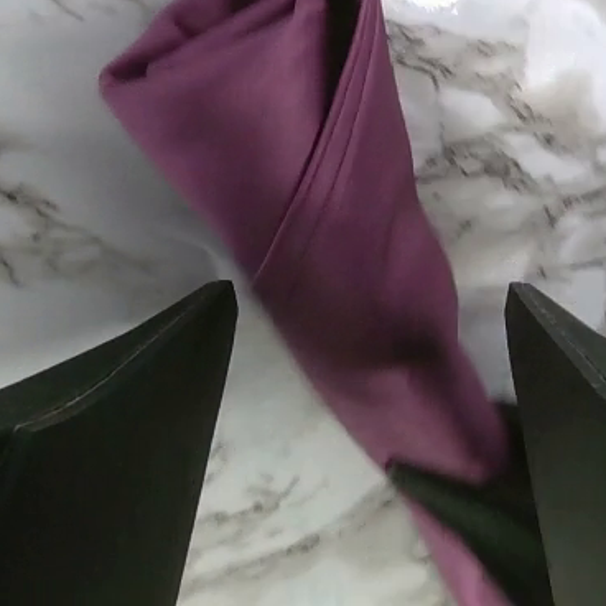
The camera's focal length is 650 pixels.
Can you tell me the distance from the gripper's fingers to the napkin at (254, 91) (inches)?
approximately 2.1in
